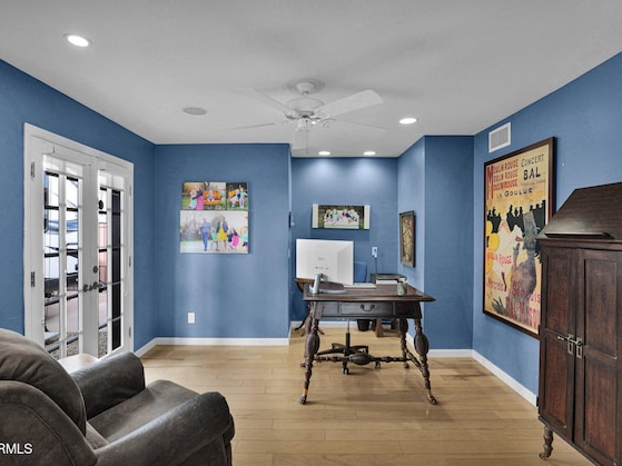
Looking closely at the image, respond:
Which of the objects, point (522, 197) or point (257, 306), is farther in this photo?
point (257, 306)

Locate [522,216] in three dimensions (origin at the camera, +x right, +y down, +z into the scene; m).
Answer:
(1.83, -0.14, 3.36)

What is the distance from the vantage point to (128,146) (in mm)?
4093

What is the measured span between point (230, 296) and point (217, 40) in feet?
10.5

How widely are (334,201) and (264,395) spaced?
10.5 feet

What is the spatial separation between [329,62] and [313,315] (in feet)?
6.42

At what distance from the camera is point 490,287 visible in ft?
12.9

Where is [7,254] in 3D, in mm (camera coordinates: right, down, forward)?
(-1925, 134, 2439)

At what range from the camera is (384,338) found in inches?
200

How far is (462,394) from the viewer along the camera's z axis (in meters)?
3.36

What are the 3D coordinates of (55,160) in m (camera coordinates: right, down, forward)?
(-1.94, -0.55, 2.92)

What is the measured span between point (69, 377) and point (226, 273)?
10.7 feet

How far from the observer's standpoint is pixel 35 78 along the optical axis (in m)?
2.68

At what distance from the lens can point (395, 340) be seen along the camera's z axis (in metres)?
4.97

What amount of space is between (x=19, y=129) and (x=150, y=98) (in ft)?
3.10

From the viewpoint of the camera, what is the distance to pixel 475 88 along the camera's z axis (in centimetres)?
292

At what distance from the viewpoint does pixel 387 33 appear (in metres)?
2.10

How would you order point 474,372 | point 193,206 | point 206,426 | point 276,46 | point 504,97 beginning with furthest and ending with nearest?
point 193,206 > point 474,372 > point 504,97 > point 276,46 > point 206,426

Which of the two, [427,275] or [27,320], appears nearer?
[27,320]

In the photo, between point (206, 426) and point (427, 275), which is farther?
point (427, 275)

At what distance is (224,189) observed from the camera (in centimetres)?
470

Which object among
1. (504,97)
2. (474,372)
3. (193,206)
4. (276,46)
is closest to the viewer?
(276,46)

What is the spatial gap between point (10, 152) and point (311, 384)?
2930mm
